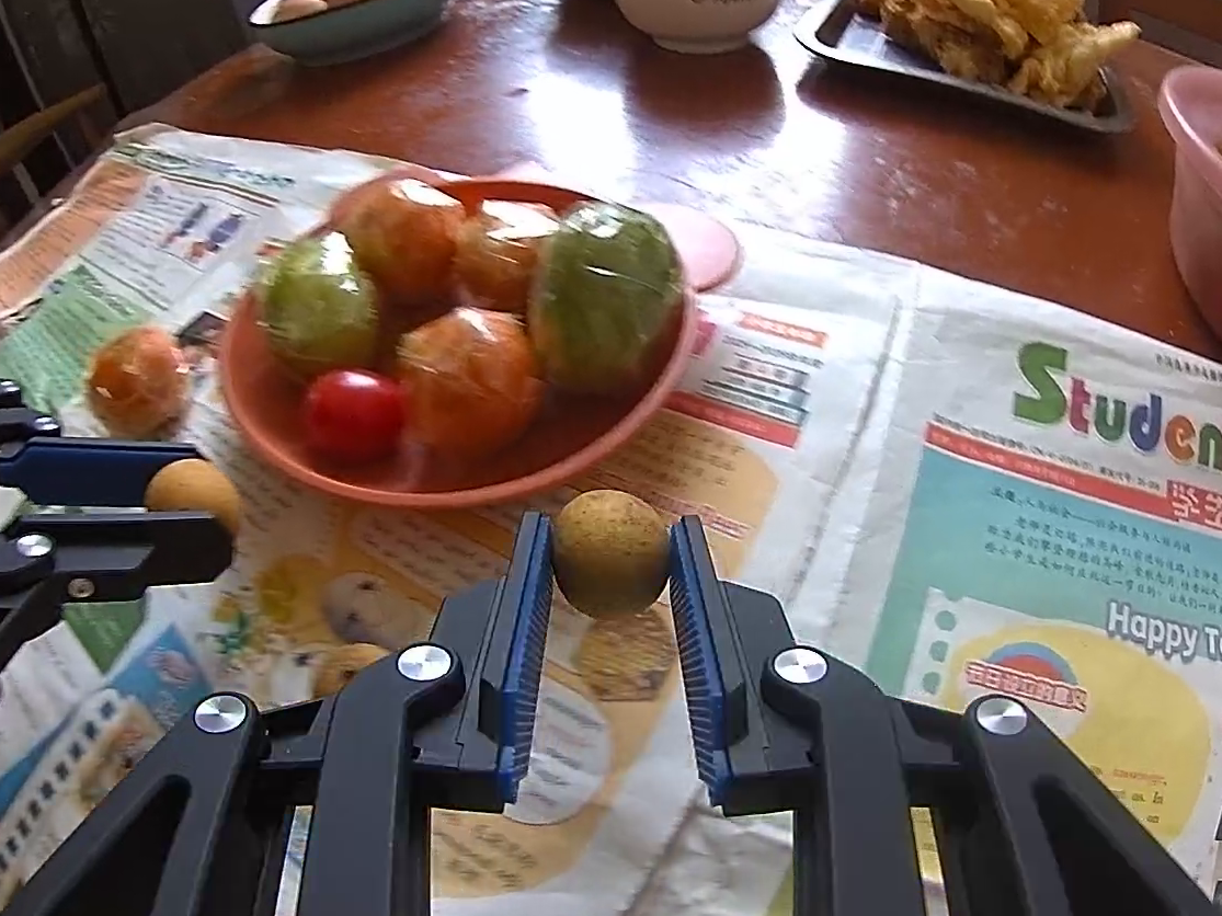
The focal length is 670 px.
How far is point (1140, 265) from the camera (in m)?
0.220
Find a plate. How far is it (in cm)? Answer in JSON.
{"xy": [266, 382], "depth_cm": 20.0}
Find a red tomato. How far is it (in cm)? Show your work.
Location: (352, 412)
Edge pixels: (353, 369), (353, 461)
Span in pixels = 461 - 369 = 92 px
Actual span ≈ 2.6 cm
Depth = focal length * actual span / span in pixels = 670 * 2.6 / 92 = 18.9 cm
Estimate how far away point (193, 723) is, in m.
0.062
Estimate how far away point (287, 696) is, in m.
0.145
